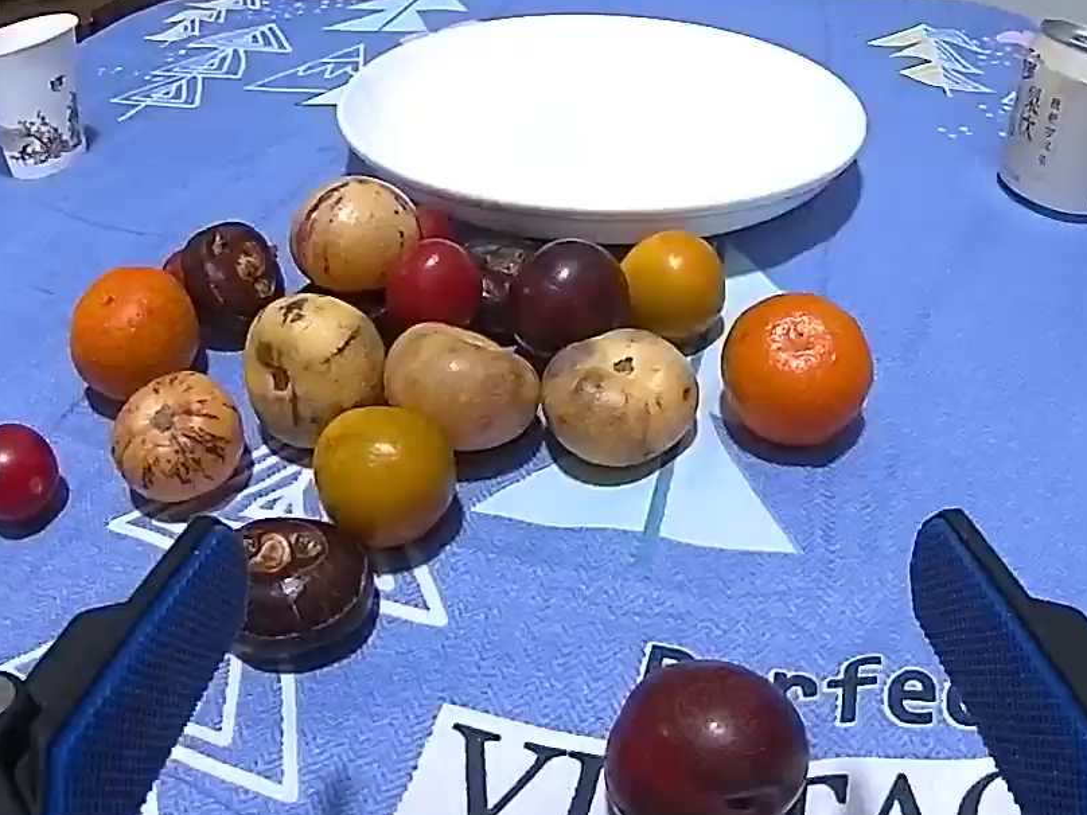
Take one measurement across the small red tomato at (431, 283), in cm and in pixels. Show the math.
Actual size ≈ 3.0 cm
Edge pixels: (386, 283), (480, 283)
Apparent size = 480 - 386 = 94 px
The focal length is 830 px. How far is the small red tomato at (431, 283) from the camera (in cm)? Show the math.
Depth = focal length * actual size / apparent size = 830 * 3.0 / 94 = 26.5 cm
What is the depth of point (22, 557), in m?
0.196
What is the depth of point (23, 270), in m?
0.325
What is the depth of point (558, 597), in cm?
20.0
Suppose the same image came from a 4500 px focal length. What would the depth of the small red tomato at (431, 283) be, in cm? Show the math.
Depth = focal length * actual size / apparent size = 4500 * 3.0 / 94 = 143.6 cm
